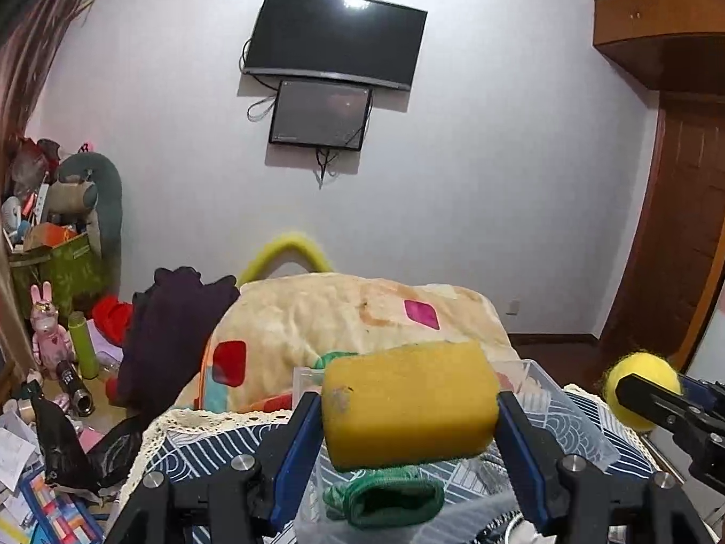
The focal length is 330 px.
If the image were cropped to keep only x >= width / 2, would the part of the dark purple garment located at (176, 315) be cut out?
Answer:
yes
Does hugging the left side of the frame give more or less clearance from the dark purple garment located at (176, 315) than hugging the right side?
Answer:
less
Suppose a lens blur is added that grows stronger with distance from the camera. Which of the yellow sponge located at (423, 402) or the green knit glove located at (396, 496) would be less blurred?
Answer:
the yellow sponge
